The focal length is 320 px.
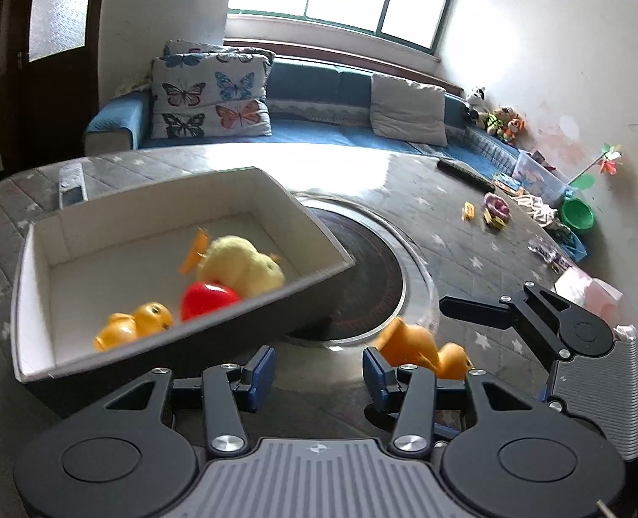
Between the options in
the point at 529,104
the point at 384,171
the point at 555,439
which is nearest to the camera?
the point at 555,439

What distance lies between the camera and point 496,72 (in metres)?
1.91

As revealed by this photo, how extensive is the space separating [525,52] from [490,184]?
6.693ft

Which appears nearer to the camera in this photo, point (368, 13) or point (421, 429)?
point (421, 429)

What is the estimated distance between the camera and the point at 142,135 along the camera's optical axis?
3.834 feet

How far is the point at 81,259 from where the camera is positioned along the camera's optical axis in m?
0.27

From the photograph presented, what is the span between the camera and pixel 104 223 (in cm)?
27.3

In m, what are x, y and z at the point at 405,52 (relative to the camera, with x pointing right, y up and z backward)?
(0.776, 1.884, -2.317)

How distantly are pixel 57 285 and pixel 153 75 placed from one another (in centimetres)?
152.9

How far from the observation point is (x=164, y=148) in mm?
509

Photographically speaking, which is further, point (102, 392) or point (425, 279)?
point (425, 279)

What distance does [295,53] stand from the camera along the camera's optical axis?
5.883 feet

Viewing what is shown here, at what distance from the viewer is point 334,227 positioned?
1.375 ft

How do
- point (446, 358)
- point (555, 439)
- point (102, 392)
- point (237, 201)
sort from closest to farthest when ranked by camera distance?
point (555, 439) → point (102, 392) → point (446, 358) → point (237, 201)

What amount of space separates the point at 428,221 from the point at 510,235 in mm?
199

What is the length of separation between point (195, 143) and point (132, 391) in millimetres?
1432

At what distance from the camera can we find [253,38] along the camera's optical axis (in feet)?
6.25

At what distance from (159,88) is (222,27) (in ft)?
1.90

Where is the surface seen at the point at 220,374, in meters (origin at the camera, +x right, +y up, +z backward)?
(-0.031, -0.036, -0.091)

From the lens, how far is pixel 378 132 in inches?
73.64

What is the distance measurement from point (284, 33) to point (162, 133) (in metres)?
1.39

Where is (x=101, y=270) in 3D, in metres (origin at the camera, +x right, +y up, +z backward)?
(-0.226, -0.009, -0.270)

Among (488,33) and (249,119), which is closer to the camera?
(249,119)
